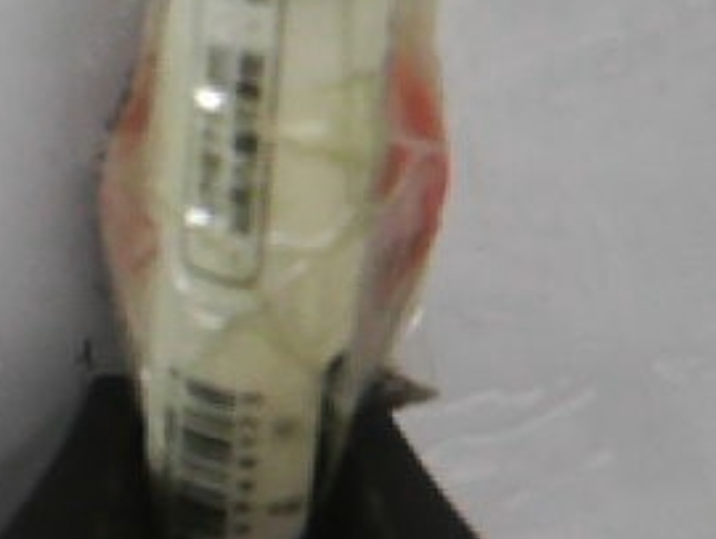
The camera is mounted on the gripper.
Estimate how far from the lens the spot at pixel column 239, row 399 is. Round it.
Approximately 9 cm

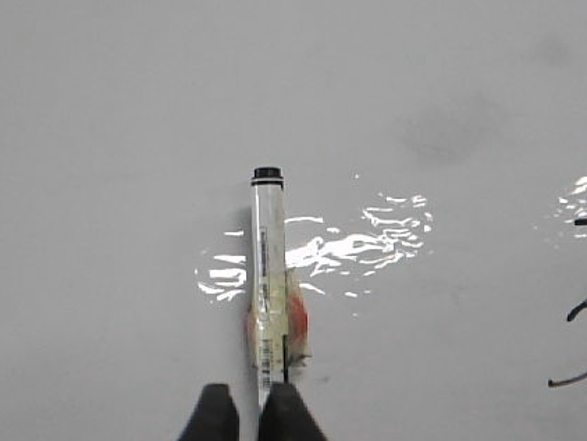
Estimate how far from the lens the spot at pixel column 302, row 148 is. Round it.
Approximately 35 cm

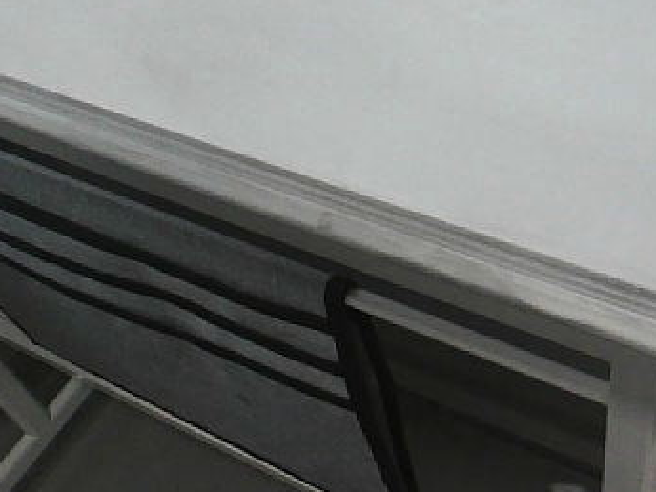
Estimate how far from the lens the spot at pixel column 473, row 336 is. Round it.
Approximately 42 cm

